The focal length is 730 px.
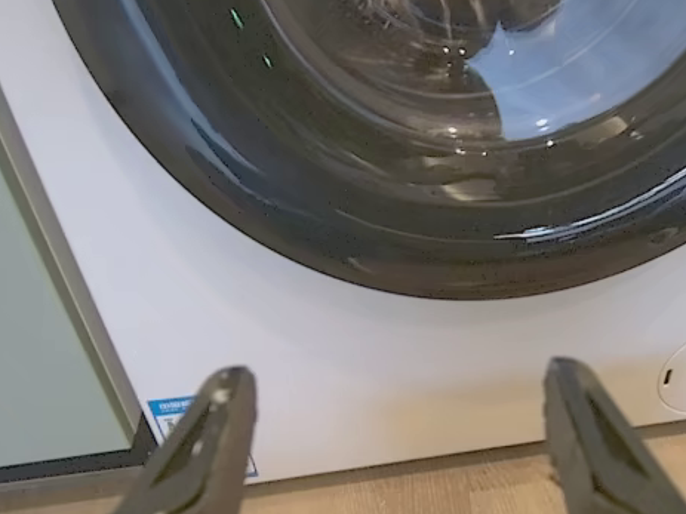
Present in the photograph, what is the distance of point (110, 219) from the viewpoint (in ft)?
1.612

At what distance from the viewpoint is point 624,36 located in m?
0.441

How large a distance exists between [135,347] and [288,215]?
0.179 meters

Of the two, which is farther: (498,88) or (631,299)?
(631,299)

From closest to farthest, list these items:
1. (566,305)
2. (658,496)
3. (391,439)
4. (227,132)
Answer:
(658,496) < (227,132) < (566,305) < (391,439)

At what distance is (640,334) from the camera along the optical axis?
0.572 m

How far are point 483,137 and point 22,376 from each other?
0.398 metres

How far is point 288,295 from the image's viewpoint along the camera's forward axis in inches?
20.94

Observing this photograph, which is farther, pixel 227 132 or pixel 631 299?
pixel 631 299

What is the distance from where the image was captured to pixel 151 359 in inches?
22.26

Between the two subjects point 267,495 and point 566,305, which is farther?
point 267,495

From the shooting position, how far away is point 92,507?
0.713 metres

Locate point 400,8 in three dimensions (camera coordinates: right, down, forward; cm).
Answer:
(3.5, -14.9, 44.4)

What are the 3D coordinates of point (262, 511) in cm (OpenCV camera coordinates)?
(-7.3, 23.6, 67.3)

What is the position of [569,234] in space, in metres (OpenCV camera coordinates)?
(0.150, -0.015, 0.472)

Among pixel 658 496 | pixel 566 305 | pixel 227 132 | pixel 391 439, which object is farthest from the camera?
pixel 391 439

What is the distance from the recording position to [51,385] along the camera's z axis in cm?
59.5

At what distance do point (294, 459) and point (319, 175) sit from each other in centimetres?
29.6

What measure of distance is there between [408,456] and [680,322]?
0.265m

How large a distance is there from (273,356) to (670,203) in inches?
12.18

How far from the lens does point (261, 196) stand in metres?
0.456

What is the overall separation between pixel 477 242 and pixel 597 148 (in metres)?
0.097

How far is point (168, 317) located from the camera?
0.541 m
